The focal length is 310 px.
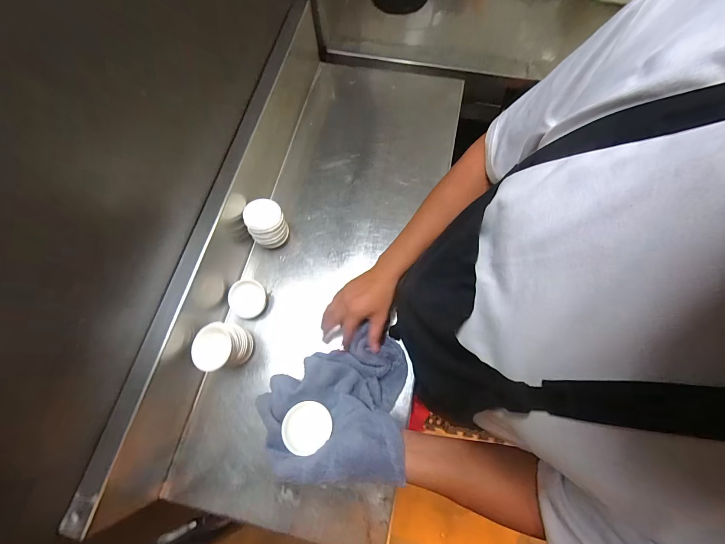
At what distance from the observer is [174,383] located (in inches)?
26.17

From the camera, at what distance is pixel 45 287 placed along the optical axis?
0.623 meters

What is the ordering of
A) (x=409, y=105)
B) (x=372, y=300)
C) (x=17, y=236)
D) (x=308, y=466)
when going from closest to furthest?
(x=308, y=466) → (x=372, y=300) → (x=17, y=236) → (x=409, y=105)

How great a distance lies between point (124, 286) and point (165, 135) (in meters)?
0.366

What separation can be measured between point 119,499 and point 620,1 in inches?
78.18

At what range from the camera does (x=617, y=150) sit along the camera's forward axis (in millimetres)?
213

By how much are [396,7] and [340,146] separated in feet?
2.375

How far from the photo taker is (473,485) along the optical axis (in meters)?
0.393

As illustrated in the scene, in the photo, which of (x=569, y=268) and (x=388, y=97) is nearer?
(x=569, y=268)

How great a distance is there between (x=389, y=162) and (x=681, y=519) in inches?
28.58

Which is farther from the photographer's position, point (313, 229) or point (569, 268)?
point (313, 229)

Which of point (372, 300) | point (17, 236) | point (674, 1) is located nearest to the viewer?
point (674, 1)

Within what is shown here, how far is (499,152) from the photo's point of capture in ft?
1.281

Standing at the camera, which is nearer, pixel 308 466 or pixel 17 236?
pixel 308 466

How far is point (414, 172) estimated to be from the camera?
2.458 feet

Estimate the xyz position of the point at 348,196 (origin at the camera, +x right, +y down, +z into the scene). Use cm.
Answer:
(-3.3, -18.0, 72.5)

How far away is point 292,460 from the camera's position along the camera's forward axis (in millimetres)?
419

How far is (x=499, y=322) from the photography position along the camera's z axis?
0.286 metres

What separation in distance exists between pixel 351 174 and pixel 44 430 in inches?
31.96

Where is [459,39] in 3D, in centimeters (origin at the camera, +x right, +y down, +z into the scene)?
(39.7, -95.3, 125.1)

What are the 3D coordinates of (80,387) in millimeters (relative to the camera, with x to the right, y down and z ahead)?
(-589, 242, 639)

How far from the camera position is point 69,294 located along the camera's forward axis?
64.8 centimetres

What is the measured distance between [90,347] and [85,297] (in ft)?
0.360
